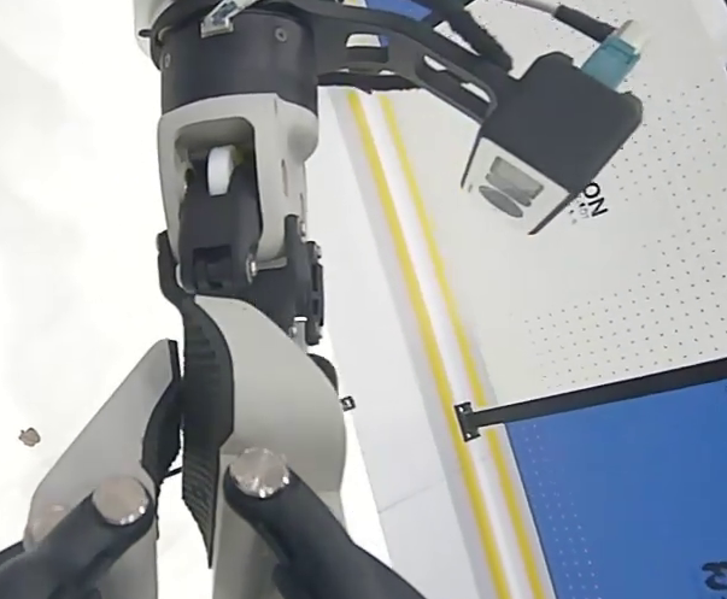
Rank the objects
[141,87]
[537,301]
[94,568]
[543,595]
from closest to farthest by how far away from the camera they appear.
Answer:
1. [94,568]
2. [141,87]
3. [537,301]
4. [543,595]

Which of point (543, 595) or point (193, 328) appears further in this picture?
point (543, 595)

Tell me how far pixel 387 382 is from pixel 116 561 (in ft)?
5.777

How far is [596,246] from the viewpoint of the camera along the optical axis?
1556 mm

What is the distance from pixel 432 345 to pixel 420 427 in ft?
0.821

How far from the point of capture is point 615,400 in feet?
5.355

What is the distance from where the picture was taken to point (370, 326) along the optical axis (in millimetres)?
1838

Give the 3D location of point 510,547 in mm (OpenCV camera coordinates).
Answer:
(422, 747, 1919)

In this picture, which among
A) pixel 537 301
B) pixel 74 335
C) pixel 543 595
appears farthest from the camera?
pixel 543 595

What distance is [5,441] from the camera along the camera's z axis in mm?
299

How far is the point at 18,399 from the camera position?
1.024ft

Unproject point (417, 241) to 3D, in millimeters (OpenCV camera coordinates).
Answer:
(153, -164, 1915)

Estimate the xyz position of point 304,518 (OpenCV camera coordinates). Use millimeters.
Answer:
(-8, 30, 81)

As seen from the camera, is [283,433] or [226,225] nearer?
[283,433]

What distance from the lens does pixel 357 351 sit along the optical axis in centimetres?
173.8

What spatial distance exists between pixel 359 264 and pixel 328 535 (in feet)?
5.973

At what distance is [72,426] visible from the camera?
0.340 m

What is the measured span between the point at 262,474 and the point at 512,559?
2043 millimetres

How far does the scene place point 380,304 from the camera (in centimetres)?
191.3

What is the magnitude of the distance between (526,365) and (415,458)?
416 millimetres

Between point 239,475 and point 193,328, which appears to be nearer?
point 239,475

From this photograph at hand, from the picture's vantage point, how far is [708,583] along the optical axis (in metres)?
1.698

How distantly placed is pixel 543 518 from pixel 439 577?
13.26 inches
